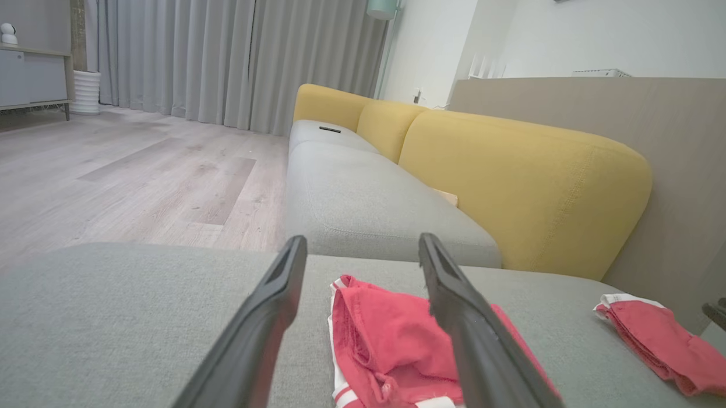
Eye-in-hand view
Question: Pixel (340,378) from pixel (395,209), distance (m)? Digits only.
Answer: 0.571

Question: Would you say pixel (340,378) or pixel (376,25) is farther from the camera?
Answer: pixel (376,25)

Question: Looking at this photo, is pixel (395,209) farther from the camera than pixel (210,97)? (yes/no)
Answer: No.

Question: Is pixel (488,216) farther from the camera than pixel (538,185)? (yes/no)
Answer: Yes.

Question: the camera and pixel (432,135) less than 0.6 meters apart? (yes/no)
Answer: No.

